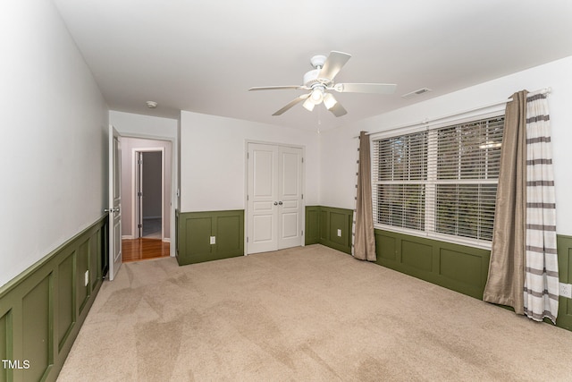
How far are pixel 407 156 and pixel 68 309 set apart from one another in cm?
419

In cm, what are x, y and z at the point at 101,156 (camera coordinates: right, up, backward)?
(-241, 46, -333)

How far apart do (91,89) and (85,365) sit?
2623mm

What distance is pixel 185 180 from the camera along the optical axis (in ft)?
13.6

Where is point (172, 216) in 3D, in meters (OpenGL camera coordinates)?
(-2.06, -0.46, -4.63)

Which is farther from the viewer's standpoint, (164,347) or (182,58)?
(182,58)

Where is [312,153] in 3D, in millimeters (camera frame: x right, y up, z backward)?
(568, 808, -5484)

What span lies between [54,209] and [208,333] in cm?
150

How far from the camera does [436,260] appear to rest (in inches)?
132

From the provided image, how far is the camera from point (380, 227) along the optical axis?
4172 millimetres

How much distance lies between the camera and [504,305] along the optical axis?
266 centimetres

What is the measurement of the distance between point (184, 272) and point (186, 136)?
83.3 inches

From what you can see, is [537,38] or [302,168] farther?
[302,168]

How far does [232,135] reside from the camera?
4539 millimetres

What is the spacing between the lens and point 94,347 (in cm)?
202

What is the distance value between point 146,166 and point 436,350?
29.4 feet

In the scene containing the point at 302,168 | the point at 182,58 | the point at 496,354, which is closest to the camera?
the point at 496,354

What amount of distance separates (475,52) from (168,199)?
18.5ft

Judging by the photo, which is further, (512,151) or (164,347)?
(512,151)

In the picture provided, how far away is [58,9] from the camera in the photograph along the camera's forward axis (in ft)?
5.66

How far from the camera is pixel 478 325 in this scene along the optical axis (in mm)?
2379

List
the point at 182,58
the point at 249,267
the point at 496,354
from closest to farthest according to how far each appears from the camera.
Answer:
the point at 496,354 → the point at 182,58 → the point at 249,267

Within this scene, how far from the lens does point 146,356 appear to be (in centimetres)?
191
